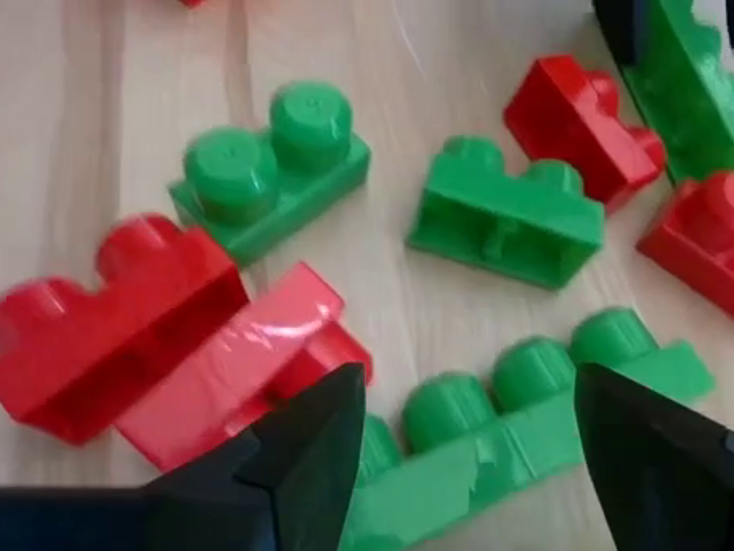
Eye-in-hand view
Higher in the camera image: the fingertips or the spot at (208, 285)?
the spot at (208, 285)
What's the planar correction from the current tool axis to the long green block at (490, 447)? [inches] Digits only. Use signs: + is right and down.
[0.3, 1.4]
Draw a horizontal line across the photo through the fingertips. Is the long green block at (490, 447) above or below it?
below
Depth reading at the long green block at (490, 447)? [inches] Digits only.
5.6
